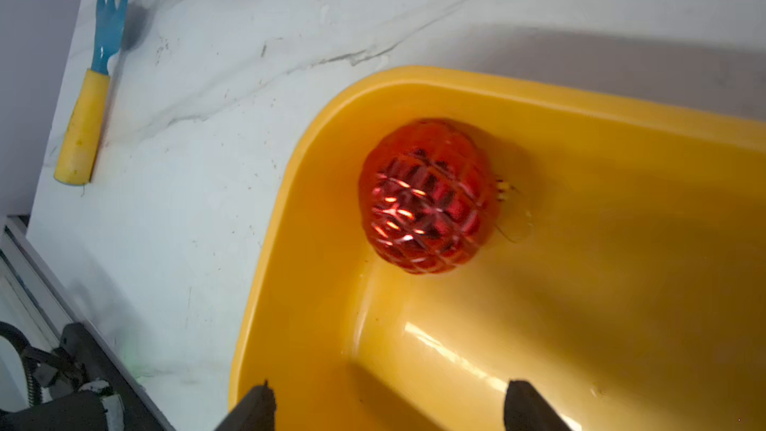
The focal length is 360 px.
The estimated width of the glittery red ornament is 55mm.
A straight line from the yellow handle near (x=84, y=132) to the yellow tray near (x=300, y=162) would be 308mm long.
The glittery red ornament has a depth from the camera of 133mm.
